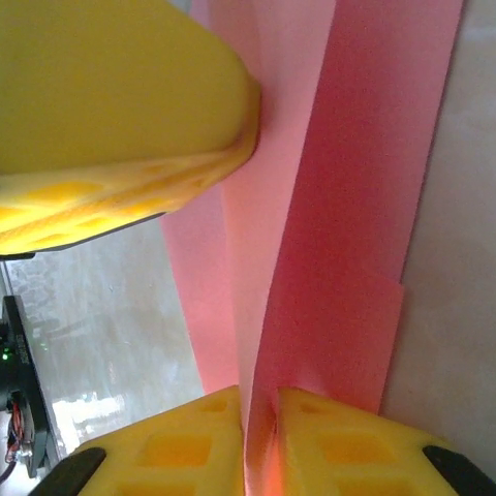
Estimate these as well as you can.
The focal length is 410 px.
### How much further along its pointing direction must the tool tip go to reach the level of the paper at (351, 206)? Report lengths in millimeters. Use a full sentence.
The forward distance from the fingertips along the gripper's pointing direction to the paper at (351, 206) is 10 mm.

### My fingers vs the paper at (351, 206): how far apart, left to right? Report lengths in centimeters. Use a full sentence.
Relative to the jaws, the side-to-side position of the paper at (351, 206) is 1.6 cm to the right.

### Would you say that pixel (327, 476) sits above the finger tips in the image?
No.

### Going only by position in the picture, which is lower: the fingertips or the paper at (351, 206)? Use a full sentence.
In the picture, the fingertips appear lower than the paper at (351, 206).

